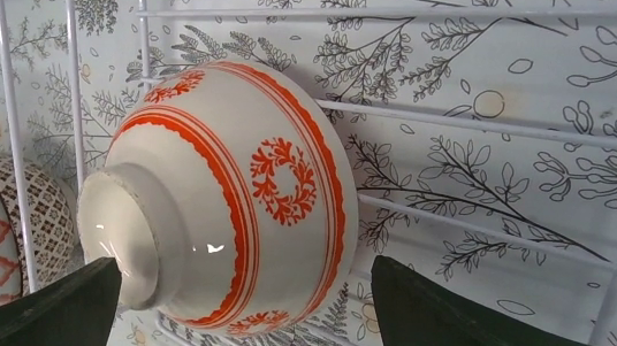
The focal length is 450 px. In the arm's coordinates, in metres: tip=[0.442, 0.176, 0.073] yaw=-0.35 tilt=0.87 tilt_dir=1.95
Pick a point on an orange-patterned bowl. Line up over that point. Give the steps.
Orange-patterned bowl: at (221, 204)
Going straight down, the gripper lands at: (244, 266)
Gap right in the picture ≈ 0.002 m
Gap up in the picture ≈ 0.025 m
Picture right, in the arm's axes = (cos(yaw), sin(yaw)) = (cos(-0.35), sin(-0.35)) = (0.939, -0.343)
Picture up, in the arm's axes = (-sin(yaw), cos(yaw)) = (0.343, 0.939)
Move = gap right × picture right + gap up × picture up = 0.002 × (0.939, -0.343) + 0.025 × (0.343, 0.939) = (0.010, 0.023) m
Target = tip + move = (0.442, 0.176) + (0.010, 0.023) = (0.452, 0.199) m
Length of the move = √(0.010² + 0.023²) = 0.025 m
Already lined up (within 0.02 m)? 0.025 ≥ 0.02, so no
